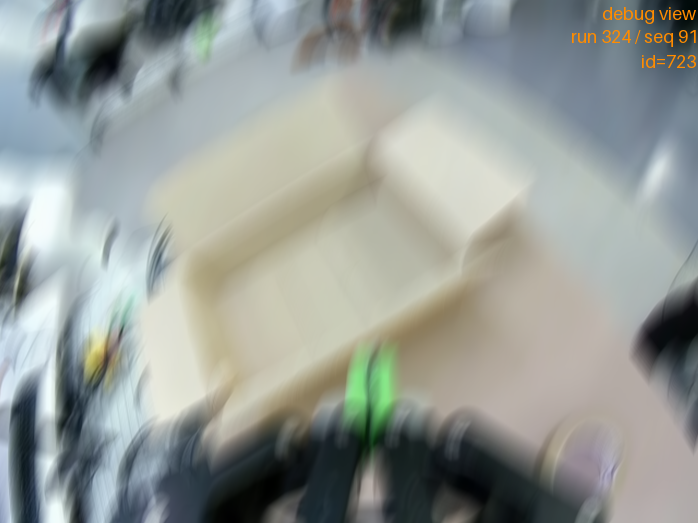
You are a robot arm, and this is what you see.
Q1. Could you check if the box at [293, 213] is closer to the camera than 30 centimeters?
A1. no

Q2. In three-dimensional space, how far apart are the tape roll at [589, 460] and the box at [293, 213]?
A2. 56.5 centimeters

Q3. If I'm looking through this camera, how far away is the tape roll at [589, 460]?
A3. 37.9 centimeters

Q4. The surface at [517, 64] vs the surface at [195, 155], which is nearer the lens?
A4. the surface at [517, 64]

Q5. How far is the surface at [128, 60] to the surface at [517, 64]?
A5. 354.8 centimeters

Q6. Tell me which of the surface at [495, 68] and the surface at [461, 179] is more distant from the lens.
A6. the surface at [495, 68]

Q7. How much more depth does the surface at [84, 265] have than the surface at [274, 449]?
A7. 63.9 centimeters

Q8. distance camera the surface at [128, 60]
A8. 306.9 centimeters

